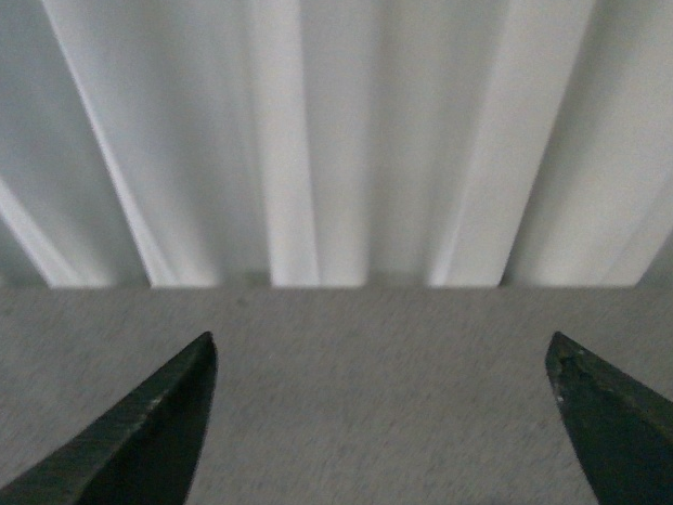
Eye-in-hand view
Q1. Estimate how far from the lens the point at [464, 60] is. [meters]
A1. About 0.366 metres.

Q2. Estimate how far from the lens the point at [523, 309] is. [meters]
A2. About 0.537 metres.

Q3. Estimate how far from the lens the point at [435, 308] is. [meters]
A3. About 0.540 metres.

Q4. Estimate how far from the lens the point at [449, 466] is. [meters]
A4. About 0.384 metres.

